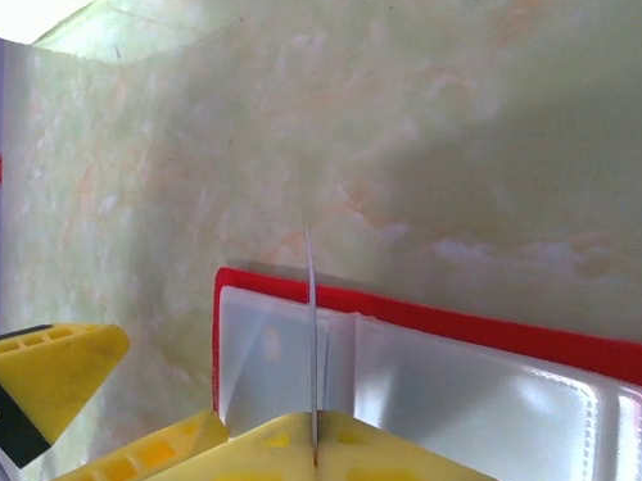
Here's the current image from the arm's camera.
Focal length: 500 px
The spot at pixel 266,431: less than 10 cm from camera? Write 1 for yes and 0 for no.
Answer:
1
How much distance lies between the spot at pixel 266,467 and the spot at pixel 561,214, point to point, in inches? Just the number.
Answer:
3.1
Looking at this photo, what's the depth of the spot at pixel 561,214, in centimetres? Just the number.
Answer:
10.8
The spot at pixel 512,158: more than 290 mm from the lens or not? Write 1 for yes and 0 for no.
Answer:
0
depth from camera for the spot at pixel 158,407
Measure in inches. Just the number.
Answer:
9.6
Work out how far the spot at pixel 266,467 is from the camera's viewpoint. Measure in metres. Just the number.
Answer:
0.071
